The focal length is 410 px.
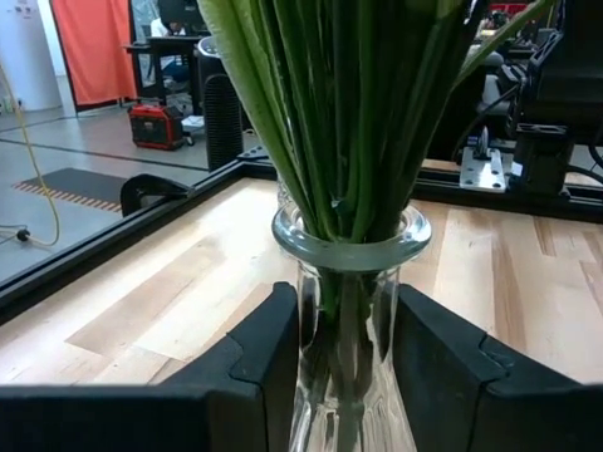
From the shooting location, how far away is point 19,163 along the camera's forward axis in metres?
3.44

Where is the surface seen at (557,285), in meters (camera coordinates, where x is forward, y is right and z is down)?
(0.320, 0.205, 0.048)

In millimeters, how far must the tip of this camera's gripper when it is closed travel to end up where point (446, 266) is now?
264

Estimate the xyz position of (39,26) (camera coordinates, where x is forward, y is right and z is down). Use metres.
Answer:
(5.055, -3.236, -2.462)

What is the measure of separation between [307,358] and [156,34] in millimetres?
4141

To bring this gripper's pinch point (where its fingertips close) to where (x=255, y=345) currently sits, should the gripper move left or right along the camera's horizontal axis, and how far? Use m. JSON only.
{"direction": "left", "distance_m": 0.020}

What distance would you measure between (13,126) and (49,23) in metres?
1.43

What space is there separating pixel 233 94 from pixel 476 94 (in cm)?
87.9

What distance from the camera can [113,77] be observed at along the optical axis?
212.17 inches

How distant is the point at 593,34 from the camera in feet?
1.21

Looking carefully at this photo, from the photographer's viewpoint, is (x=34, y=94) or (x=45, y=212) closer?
(x=45, y=212)

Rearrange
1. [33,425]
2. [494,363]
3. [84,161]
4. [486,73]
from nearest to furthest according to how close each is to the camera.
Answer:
[33,425] < [494,363] < [486,73] < [84,161]

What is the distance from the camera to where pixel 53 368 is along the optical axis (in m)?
0.24

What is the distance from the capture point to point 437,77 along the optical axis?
0.222 feet

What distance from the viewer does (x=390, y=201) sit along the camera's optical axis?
0.08 metres

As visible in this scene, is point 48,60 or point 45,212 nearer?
point 45,212

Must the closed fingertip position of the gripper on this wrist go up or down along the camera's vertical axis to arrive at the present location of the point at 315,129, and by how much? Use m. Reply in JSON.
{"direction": "up", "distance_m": 0.037}

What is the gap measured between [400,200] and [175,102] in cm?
434.1

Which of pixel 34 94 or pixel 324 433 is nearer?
pixel 324 433

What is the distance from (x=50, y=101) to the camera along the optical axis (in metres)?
5.35

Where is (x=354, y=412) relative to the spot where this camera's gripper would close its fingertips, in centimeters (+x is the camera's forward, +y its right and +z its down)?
(-1.5, 0.1, 2.4)

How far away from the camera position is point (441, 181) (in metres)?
0.50

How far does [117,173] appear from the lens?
125.94 inches

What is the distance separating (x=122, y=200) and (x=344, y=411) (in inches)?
16.54

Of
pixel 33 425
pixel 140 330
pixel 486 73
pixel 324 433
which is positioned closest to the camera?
pixel 33 425

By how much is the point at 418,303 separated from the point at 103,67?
6160 mm

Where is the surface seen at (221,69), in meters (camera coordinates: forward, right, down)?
(1.328, -0.258, -0.508)
